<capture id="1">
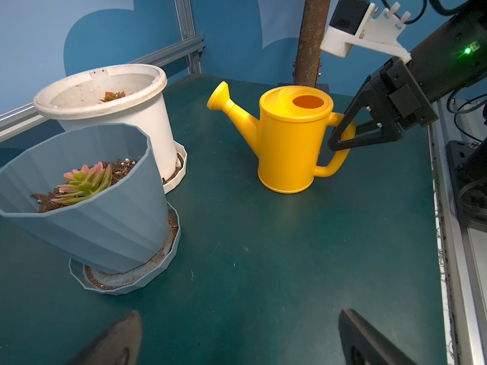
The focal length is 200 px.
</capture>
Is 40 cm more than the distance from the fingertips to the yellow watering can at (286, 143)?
Yep.
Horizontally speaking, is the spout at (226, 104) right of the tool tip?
Nope.
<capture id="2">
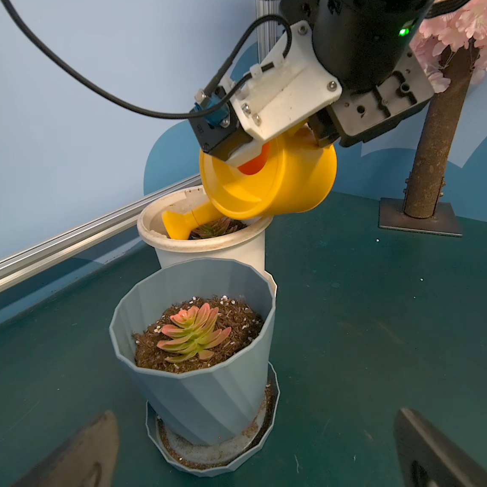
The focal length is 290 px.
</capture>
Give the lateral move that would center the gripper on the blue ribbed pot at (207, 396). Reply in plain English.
3.4 cm to the left.
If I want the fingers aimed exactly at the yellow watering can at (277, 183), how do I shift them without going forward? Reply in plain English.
Needs 1.7 cm to the right and 3.0 cm up to point at the yellow watering can at (277, 183).
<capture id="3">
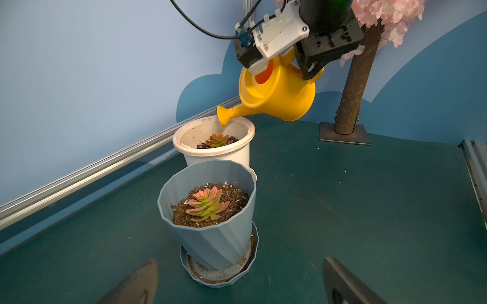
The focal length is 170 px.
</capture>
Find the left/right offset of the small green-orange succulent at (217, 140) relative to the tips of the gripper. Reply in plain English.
Roughly 4.7 cm to the left.
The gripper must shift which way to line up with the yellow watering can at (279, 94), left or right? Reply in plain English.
I'd say right.
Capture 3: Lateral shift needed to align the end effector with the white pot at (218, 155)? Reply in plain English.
3.8 cm to the left, more or less.
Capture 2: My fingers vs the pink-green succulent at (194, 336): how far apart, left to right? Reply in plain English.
It comes to 5.4 cm to the left.
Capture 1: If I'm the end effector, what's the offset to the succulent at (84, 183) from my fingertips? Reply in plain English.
14.8 cm to the left, 1.1 cm up and 11.6 cm forward from the fingertips.
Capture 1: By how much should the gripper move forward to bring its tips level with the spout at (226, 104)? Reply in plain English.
Close to 26.4 cm.
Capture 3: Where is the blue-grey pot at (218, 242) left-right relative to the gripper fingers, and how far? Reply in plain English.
Should be 2.6 cm to the left.
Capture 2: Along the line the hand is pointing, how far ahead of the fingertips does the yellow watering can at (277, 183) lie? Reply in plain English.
About 16.4 cm.
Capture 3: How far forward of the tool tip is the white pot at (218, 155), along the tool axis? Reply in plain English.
About 20.9 cm, forward only.
